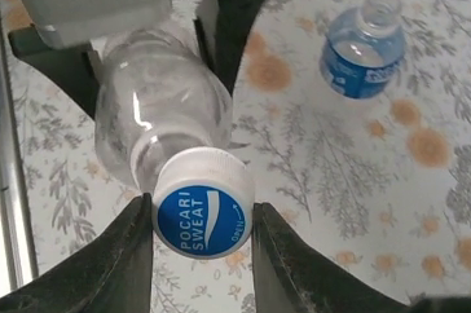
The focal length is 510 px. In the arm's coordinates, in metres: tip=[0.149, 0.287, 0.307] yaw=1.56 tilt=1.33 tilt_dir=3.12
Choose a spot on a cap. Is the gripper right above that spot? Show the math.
Cap: pixel (205, 211)
Where the gripper would land: (204, 212)
Gap right in the image ≈ 0.000 m
Gap up in the image ≈ -0.003 m
Image right, in the arm's axes = (cos(yaw), sin(yaw)) = (cos(1.56), sin(1.56)) = (0.011, 1.000)
Image up, in the arm's axes = (-sin(yaw), cos(yaw)) = (-1.000, 0.011)
Move = gap right · image right + gap up · image up = 0.000 · (0.011, 1.000) + (-0.003) · (-1.000, 0.011) = (0.003, 0.000) m
New position = tip + move = (0.149, 0.287) + (0.003, 0.000) = (0.152, 0.287) m
Length of the move = √(0.003² + 0.000²) = 0.003 m
Lined up (within 0.02 m)? 0.003 < 0.02, so yes
